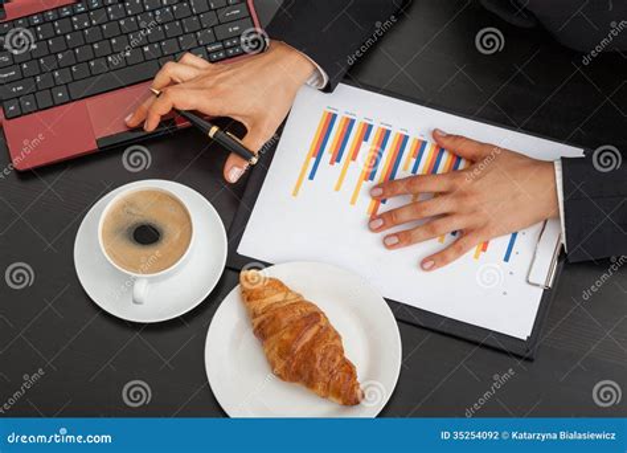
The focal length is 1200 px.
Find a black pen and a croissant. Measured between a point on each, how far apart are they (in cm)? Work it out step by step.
Black pen: at (217, 134), depth: about 116.8 cm
Croissant: at (299, 339), depth: about 112.1 cm
Offset in the image plane: about 21.1 cm
Depth offset = 116.8 - 112.1 = 4.7 cm
Straight-line distance = sqrt(offset in the image plane^2 + depth offset^2) = sqrt(21.1^2 + 4.7^2) = 21.6 cm
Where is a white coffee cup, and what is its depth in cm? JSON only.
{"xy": [144, 277], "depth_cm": 111.6}
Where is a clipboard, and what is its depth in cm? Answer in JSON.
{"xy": [412, 311], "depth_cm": 116.3}
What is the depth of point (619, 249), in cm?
116.5
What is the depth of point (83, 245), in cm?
117.1
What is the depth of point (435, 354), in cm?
116.1
